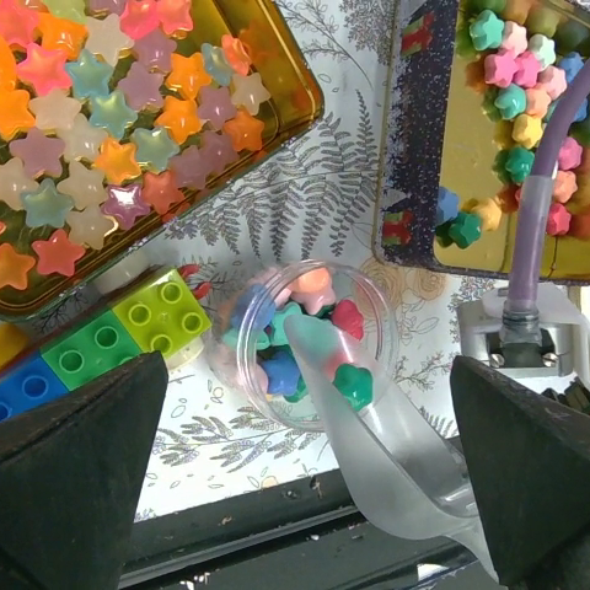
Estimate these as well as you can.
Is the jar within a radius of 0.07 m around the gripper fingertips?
No.

